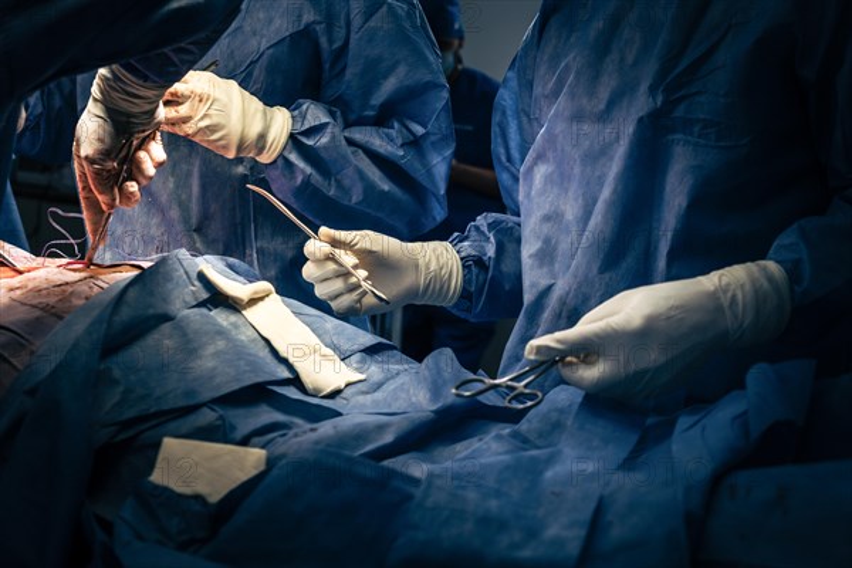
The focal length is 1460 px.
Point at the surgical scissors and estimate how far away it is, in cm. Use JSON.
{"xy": [511, 384], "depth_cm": 139.3}
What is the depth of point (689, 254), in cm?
149.9
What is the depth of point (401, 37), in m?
1.991
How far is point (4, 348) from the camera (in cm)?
140.9
